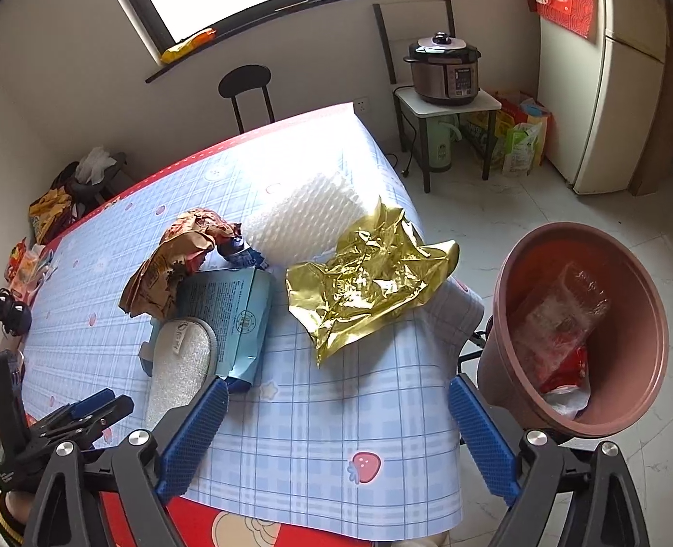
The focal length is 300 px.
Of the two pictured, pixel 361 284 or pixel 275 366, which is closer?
pixel 361 284

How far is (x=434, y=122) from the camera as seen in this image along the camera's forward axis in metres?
1.154

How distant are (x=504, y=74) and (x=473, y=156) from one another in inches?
21.40

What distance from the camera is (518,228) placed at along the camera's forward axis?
3.641 ft

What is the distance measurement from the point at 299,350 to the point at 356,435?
0.100 metres

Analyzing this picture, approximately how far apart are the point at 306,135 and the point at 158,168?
1.287 metres

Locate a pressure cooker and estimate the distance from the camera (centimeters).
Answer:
(442,70), 84.2 centimeters

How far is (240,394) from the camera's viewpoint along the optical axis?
0.262 meters

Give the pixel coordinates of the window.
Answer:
(240,2)

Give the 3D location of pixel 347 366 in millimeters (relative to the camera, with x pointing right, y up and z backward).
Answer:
(9, -76, -235)

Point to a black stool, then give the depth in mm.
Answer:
[245,87], 986 mm

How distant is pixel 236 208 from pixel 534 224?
1.238 metres

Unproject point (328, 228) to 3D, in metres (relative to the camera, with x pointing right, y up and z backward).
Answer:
(-0.008, 0.042, -0.280)

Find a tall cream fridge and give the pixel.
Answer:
(596, 85)

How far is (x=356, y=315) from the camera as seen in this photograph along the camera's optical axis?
227 mm

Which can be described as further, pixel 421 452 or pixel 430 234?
pixel 430 234

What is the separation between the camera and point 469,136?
1.320 metres

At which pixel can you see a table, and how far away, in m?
(316,436), 0.219 m

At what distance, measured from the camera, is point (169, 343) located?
0.886 feet

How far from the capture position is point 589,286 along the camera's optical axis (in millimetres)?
291

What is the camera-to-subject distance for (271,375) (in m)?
0.265
